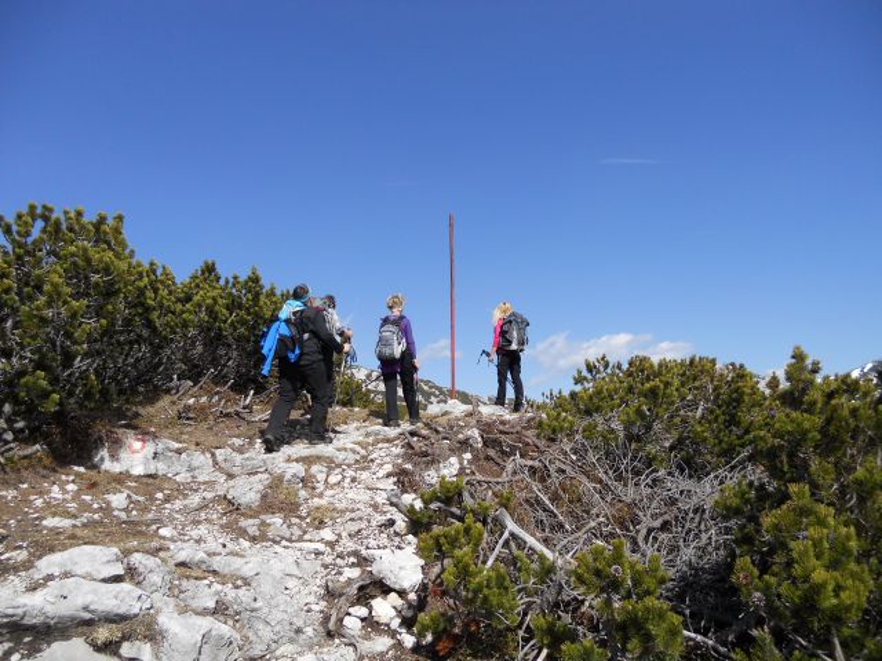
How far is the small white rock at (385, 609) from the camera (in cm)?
414.1
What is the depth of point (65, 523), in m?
4.66
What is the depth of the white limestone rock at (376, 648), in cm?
382.8
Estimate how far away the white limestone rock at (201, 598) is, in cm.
386.5
